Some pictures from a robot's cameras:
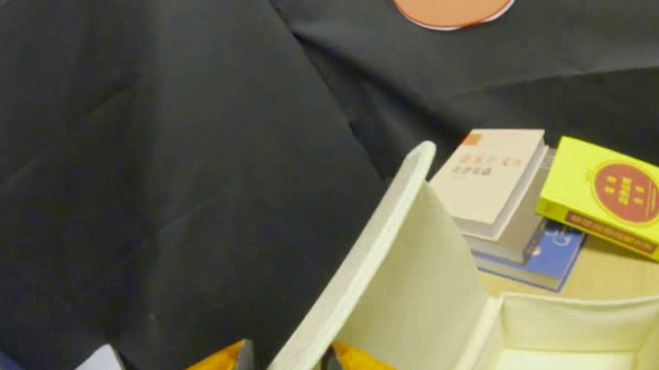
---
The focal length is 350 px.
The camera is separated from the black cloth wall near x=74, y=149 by 23.5 in.
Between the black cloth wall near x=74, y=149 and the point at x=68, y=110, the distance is 3.8 in.
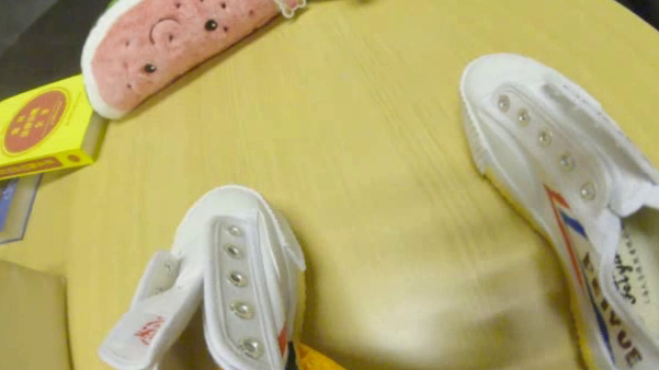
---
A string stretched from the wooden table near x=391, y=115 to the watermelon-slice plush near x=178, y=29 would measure 10.3 in.
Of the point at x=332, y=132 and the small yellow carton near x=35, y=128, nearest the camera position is the point at x=332, y=132.
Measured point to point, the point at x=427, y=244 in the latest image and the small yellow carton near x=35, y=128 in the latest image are 20.6 in apart.
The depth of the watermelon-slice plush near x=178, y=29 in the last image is 13.1 in.
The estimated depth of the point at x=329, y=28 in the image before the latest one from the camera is 31.5 in.
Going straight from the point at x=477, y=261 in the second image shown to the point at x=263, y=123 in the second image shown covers 8.9 in.
